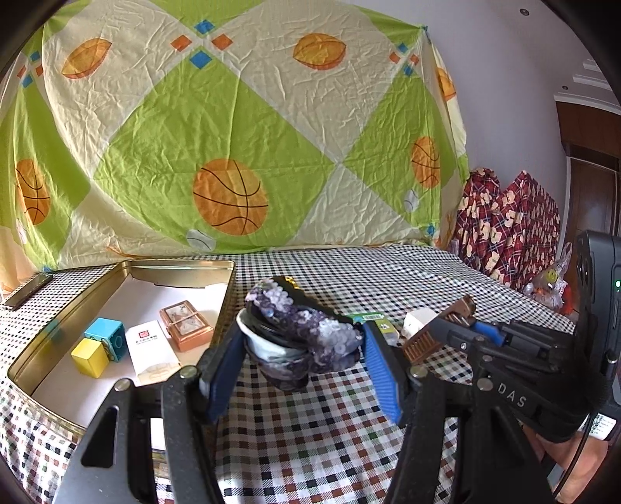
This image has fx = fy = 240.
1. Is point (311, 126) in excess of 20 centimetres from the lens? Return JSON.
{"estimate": true}
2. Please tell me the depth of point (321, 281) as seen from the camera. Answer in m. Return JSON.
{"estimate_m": 0.411}
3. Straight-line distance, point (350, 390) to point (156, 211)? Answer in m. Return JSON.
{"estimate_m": 0.459}
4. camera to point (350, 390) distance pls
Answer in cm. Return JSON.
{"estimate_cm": 18.8}
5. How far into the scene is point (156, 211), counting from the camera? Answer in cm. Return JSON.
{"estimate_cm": 40.5}
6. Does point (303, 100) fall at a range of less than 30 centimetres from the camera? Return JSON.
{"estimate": false}
